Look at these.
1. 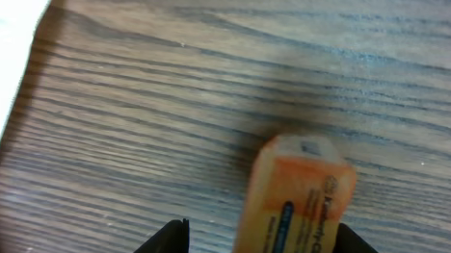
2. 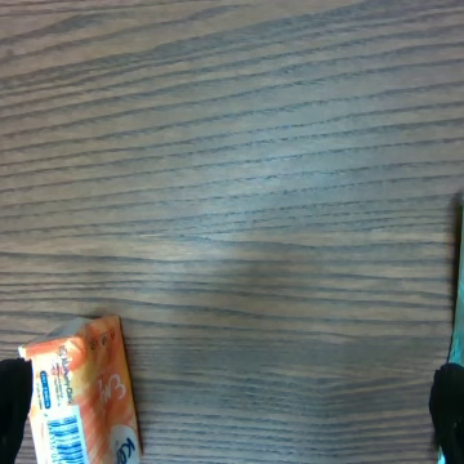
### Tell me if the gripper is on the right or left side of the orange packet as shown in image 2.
Right.

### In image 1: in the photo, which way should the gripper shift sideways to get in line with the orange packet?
Right.

